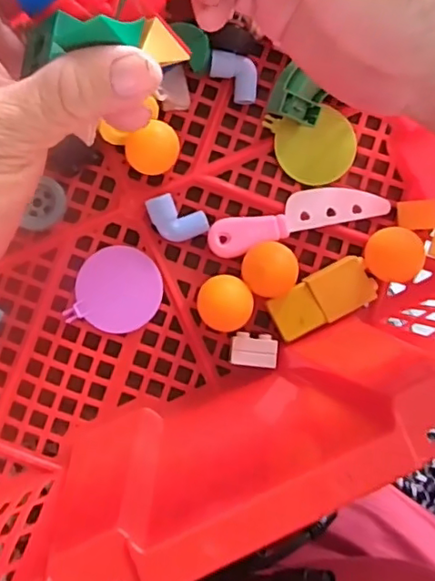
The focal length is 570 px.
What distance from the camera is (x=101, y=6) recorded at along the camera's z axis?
178 millimetres

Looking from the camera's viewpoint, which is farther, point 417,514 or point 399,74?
point 417,514

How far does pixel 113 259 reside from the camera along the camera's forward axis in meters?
0.381

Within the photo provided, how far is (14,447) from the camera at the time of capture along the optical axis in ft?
1.255

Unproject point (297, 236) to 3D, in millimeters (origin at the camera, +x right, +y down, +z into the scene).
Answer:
(55, -41, 401)

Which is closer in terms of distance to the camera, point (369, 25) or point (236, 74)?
point (369, 25)

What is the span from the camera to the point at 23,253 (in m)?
0.386

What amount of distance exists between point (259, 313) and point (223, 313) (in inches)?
1.39

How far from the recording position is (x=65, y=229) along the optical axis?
388mm

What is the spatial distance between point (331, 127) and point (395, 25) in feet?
0.761

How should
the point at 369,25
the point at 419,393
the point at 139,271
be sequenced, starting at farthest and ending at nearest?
the point at 139,271 > the point at 419,393 > the point at 369,25

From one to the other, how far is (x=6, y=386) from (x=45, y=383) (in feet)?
0.084

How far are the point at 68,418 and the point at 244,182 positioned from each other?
0.202 meters

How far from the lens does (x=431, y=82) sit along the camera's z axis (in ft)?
0.633

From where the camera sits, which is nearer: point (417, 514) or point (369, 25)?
point (369, 25)

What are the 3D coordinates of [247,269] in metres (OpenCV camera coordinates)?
(0.018, -0.017, 0.379)

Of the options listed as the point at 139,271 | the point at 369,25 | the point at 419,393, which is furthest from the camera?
the point at 139,271

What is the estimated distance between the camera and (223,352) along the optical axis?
39.6 centimetres

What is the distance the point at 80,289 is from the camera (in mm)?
380

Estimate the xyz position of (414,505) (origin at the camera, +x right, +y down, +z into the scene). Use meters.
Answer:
(0.140, 0.150, 0.444)

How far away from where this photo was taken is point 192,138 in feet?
1.299

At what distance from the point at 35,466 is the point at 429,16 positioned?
1.136 feet

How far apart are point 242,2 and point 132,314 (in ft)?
0.726
